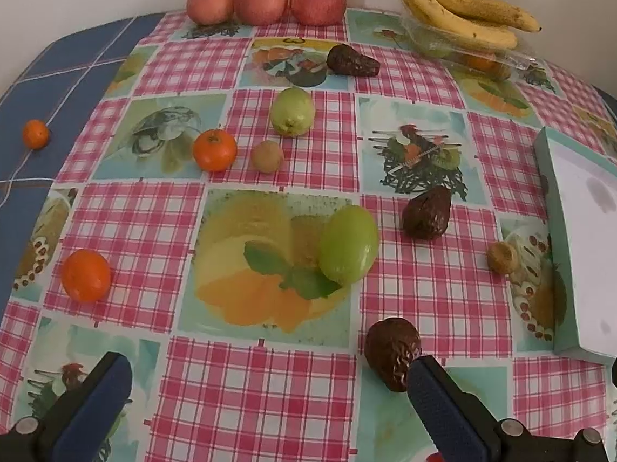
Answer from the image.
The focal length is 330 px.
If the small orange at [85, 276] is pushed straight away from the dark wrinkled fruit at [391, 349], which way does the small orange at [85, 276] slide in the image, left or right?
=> Left.
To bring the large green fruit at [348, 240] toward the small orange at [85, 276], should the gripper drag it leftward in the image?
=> Yes.
